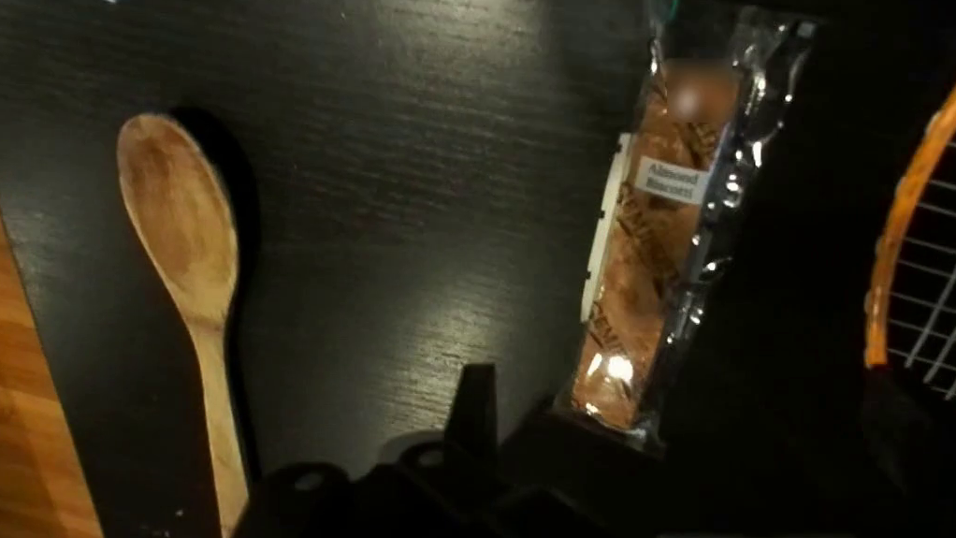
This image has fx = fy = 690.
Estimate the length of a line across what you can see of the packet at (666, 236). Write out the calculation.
Real size ≈ 14.6 cm
Opposite edges: (614, 429), (730, 4)
Size in the image = √((730 − 614)² + (429 − 4)²) = 441 px
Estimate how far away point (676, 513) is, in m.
0.293
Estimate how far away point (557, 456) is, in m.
0.293
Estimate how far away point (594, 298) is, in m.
0.234
